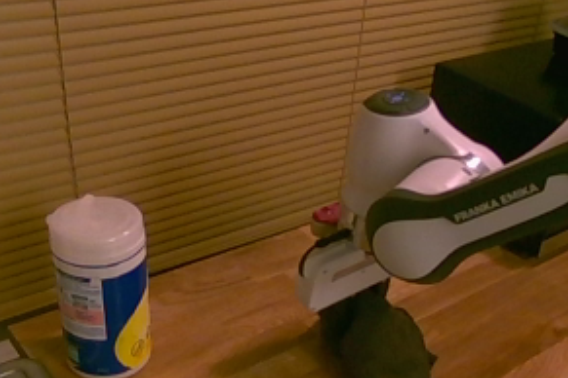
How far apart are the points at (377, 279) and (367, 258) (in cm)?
4.6
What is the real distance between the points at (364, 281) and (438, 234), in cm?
23.6
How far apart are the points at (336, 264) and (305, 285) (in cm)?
4.5
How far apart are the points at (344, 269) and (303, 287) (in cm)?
5.1
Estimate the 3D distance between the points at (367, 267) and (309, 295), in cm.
8.1
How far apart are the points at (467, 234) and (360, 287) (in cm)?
25.8
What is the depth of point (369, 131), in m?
0.792
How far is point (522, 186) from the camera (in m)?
0.652
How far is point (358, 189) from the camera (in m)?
0.843
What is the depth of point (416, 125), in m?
0.778
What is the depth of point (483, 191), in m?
0.673
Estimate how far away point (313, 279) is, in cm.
87.9
